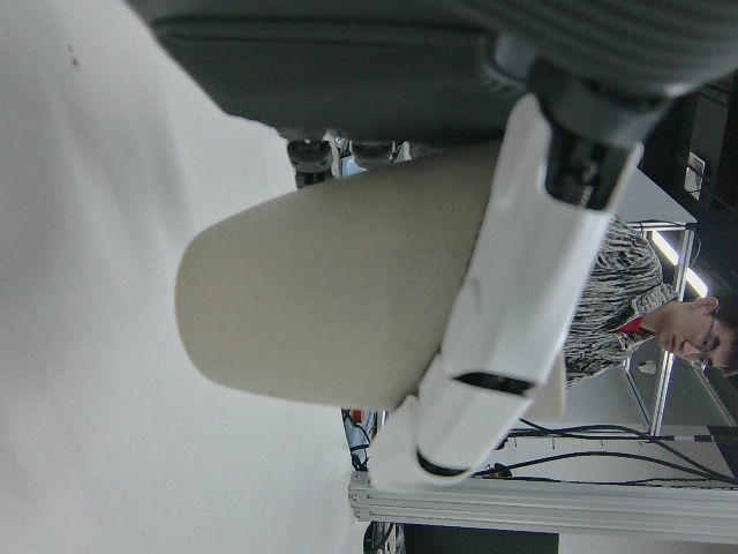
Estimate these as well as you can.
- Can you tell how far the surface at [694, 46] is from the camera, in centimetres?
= 6.1
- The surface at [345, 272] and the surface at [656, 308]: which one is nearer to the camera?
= surface at [345, 272]
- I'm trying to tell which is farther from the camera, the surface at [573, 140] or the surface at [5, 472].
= surface at [5, 472]
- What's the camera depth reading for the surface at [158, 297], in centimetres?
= 29.6
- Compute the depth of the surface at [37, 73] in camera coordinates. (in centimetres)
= 21.6
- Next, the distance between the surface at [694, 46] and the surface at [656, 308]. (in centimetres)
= 163.9
